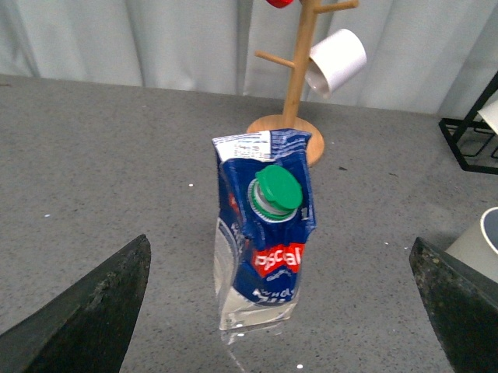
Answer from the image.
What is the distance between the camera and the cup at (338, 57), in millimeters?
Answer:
It's about 405 mm away.
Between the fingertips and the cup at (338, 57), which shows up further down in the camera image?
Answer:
The fingertips are further down in the camera image.
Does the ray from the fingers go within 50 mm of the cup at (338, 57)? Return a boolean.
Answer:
false
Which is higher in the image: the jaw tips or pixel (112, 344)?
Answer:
The jaw tips are higher in the image.
